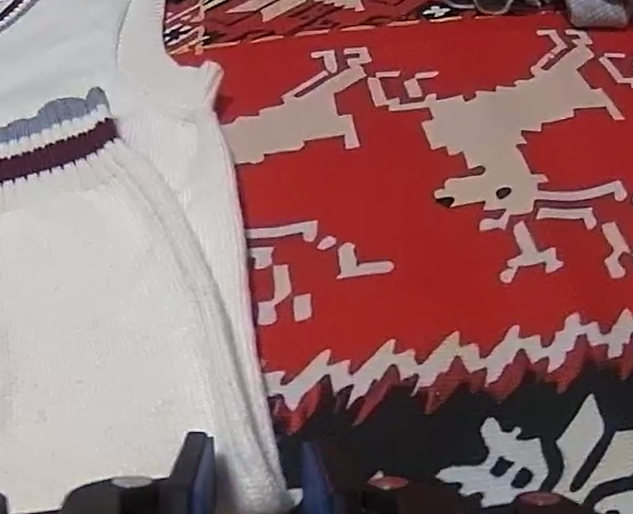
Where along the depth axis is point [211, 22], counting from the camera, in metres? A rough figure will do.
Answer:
0.36 m
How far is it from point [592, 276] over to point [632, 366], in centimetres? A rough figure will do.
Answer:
4 cm
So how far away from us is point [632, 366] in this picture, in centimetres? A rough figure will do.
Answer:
18 cm
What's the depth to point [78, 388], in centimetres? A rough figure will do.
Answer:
18 cm
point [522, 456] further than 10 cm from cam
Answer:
yes
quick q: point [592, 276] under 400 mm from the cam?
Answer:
yes
